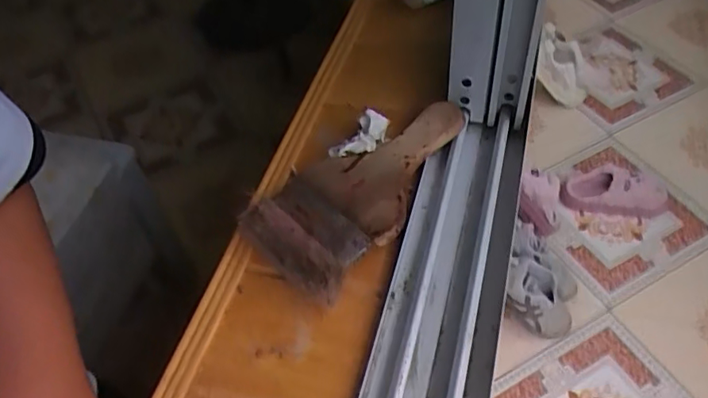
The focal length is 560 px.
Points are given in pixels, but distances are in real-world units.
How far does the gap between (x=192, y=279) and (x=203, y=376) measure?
1161mm

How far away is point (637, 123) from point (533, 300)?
77.9 cm

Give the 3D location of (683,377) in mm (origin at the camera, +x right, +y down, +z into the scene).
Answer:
(707, 384, 1204)

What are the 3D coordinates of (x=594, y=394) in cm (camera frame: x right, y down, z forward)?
(50.9, 41.4, 118.7)

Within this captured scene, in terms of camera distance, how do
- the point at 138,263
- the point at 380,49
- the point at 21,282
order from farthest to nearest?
the point at 138,263
the point at 380,49
the point at 21,282

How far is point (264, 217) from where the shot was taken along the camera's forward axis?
1.309 ft

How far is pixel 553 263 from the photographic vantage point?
1271 millimetres

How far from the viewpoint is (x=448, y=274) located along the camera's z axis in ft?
1.28

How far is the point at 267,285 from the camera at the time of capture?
1.312 feet

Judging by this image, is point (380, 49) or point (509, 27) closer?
point (509, 27)

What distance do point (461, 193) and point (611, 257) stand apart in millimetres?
1176

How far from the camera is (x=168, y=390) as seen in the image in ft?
1.13

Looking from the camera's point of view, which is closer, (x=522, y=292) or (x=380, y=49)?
(x=380, y=49)

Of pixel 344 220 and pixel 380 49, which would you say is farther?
pixel 380 49

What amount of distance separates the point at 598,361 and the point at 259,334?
1.09 m

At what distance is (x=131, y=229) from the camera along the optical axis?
1267mm

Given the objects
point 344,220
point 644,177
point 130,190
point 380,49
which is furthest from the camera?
point 644,177

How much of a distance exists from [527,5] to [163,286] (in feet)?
4.45

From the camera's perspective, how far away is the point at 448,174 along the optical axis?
43.8cm

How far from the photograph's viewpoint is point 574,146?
1.59 m

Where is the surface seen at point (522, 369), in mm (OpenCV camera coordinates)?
(368, 371, 1224)

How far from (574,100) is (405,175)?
1377 mm

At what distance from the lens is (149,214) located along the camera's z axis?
1.25 metres
